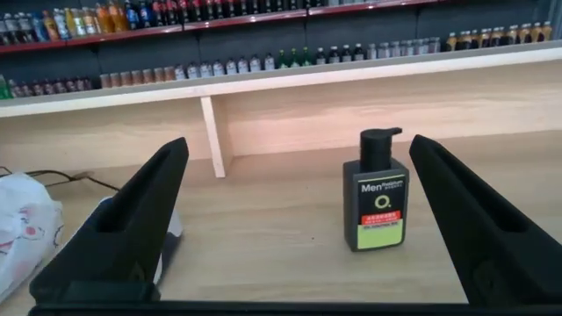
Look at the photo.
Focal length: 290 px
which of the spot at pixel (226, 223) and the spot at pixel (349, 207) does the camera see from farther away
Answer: The spot at pixel (226, 223)
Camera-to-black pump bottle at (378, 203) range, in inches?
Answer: Approx. 12.9 inches
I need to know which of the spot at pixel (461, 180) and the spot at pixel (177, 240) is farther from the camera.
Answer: The spot at pixel (177, 240)
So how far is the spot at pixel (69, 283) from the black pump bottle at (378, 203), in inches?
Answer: Approx. 12.3 inches
